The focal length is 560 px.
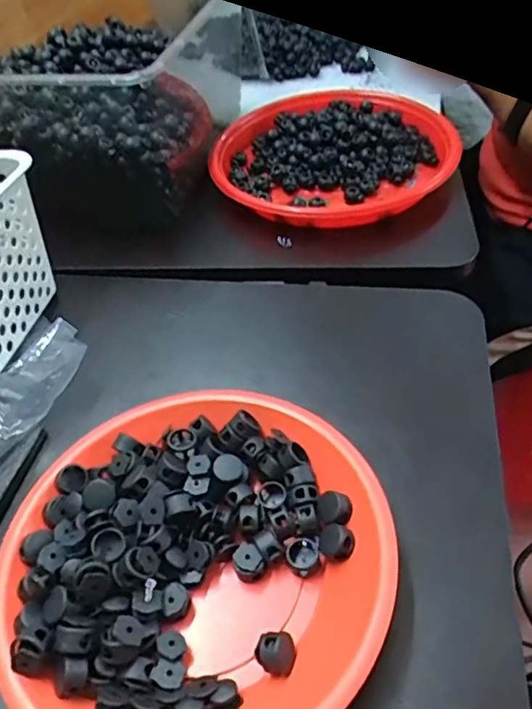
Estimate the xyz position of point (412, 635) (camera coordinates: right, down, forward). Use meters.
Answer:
(0.070, 0.135, 0.267)

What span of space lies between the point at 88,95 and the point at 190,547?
15.96 inches

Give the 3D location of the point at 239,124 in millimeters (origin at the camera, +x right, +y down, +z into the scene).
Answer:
(-27, -231, 559)

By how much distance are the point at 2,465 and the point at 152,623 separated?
5.74 inches

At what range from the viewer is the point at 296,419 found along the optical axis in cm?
33.3

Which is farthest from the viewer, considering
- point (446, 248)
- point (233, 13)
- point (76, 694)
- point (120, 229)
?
point (233, 13)

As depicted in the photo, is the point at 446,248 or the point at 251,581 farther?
the point at 446,248

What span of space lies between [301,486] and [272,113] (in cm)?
41.4

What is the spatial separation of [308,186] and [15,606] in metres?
0.415

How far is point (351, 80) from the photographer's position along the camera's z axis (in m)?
0.665

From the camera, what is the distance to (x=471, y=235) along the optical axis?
45.6 cm

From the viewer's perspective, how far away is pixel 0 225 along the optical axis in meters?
0.380

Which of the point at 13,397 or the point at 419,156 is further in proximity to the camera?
the point at 419,156

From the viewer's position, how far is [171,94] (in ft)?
1.633

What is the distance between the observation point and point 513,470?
942 millimetres

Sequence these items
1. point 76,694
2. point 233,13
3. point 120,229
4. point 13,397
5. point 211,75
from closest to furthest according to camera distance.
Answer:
point 76,694 < point 13,397 < point 120,229 < point 233,13 < point 211,75

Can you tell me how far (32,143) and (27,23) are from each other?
0.335 metres

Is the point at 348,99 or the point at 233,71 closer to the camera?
the point at 348,99

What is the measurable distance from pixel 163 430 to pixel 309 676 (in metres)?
0.156

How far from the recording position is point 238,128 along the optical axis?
0.559 m

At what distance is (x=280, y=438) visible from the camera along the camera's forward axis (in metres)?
0.326

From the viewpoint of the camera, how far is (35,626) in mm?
256

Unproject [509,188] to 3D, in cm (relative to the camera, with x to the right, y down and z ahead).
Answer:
(28.7, -19.6, 65.8)
